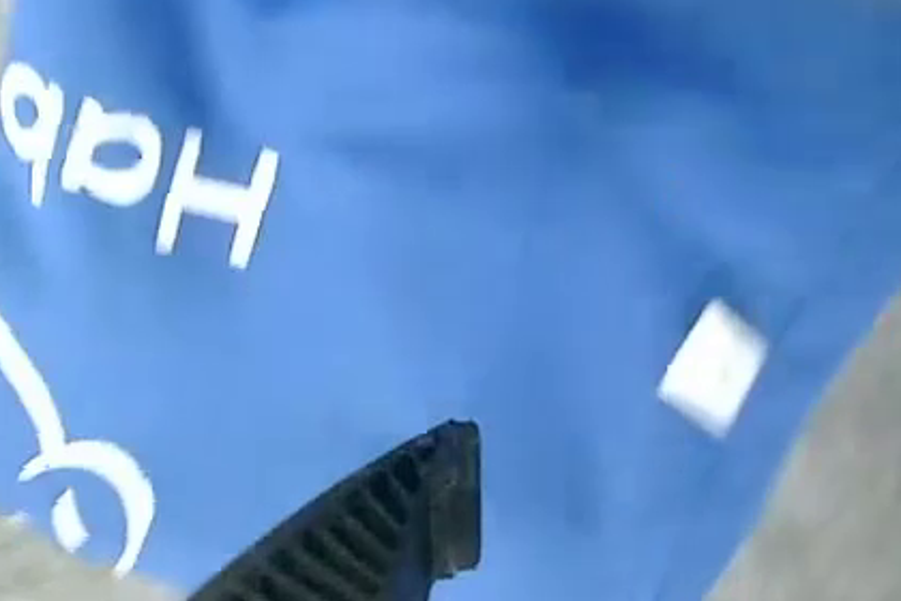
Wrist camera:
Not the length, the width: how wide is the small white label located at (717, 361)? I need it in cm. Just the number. 1.6
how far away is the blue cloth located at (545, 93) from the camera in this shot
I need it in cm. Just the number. 17.4
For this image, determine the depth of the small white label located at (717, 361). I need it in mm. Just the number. 190
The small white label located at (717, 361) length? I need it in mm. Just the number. 23
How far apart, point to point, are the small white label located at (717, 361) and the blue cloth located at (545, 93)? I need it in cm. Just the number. 6.2
